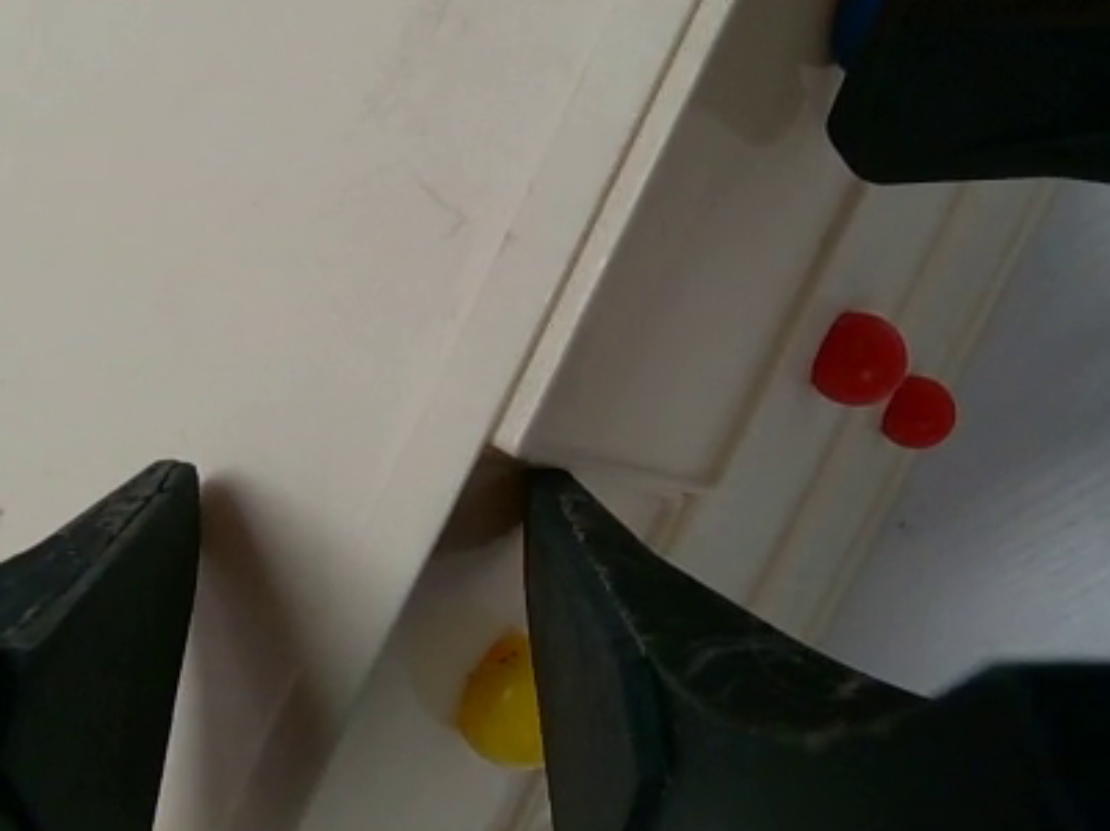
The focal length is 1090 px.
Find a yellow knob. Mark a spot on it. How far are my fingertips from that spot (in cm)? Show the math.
Where the fingertips would meet: pixel (358, 490), depth ≈ 14.9 cm
Yellow knob: pixel (499, 699), depth ≈ 15.6 cm
Ahead = object depth - fingertip depth = 15.6 - 14.9 = 0.7 cm
Right of the fingertips ≈ 2.0 cm
Down from the fingertips ≈ 3.1 cm
Straight-line distance = √(ahead² + right² + down²) = √(0.7² + 2.0² + 3.1²) = 3.8 cm
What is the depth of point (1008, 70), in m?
0.123
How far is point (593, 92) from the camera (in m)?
0.128
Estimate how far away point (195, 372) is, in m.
0.156
